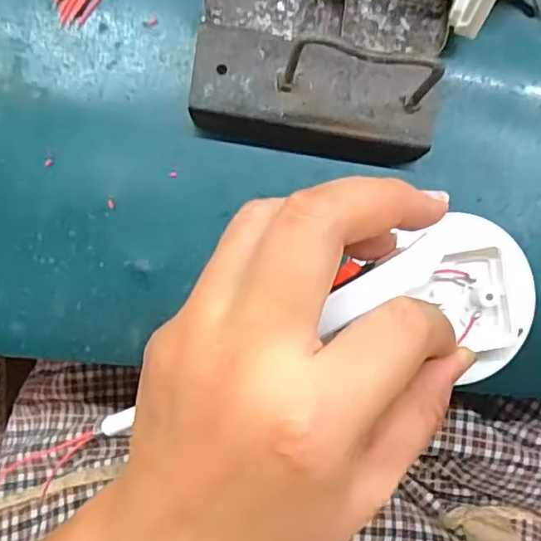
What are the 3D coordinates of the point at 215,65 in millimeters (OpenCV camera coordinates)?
(-23, -89, 266)

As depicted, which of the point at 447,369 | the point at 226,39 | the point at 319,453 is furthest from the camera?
the point at 226,39

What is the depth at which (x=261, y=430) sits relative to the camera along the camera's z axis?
149 millimetres

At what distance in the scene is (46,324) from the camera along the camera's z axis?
28.3cm

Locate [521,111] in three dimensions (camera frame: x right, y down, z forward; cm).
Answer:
(12.7, -8.0, 28.9)

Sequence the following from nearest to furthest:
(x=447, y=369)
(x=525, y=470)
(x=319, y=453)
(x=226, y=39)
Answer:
(x=319, y=453) → (x=447, y=369) → (x=226, y=39) → (x=525, y=470)

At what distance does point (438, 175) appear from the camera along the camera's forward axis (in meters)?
0.29

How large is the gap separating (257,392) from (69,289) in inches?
6.37

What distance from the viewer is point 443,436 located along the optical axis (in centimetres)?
32.6

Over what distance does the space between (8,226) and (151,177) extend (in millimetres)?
67

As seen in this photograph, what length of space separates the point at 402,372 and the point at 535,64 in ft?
0.69

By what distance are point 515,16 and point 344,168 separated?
117 mm

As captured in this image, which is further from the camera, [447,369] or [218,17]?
[218,17]

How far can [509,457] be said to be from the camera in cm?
32.2

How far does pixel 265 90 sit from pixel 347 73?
37mm

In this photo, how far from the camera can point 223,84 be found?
0.870 ft

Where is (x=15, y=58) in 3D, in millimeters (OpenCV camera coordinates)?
(-114, -95, 286)

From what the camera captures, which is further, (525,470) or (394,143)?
(525,470)

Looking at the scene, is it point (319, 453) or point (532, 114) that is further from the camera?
point (532, 114)

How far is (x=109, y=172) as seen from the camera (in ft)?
0.93

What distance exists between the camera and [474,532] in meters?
0.34

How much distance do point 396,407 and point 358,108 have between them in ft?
0.47

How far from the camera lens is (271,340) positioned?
5.97 inches
